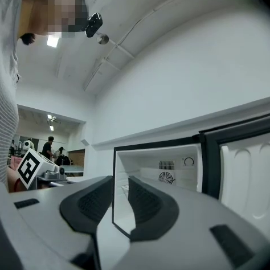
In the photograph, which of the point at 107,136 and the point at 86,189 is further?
the point at 107,136

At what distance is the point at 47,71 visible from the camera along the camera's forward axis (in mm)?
1419

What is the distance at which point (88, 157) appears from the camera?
2.003 metres

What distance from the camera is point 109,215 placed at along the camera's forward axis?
0.473 metres

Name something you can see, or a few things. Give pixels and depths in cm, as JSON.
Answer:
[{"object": "fridge", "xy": [162, 163], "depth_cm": 49.3}]

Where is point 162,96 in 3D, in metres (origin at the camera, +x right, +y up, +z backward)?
(0.334, 0.447, -0.974)

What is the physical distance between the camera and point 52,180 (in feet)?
0.399

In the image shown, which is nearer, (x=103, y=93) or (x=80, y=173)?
(x=103, y=93)

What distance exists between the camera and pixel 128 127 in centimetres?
127.0

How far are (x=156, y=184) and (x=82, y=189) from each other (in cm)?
7.4

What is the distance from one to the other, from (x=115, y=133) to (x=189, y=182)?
1.286 meters

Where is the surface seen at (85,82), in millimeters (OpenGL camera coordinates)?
(-1537, 1710, -2226)

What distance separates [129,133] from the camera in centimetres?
124.1

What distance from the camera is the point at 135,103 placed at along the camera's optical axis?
1253 mm

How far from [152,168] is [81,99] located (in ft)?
8.942

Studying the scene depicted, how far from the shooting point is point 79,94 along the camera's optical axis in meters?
2.171

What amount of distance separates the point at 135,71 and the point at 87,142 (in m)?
2.067

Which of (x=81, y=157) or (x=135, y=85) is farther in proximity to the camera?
(x=81, y=157)
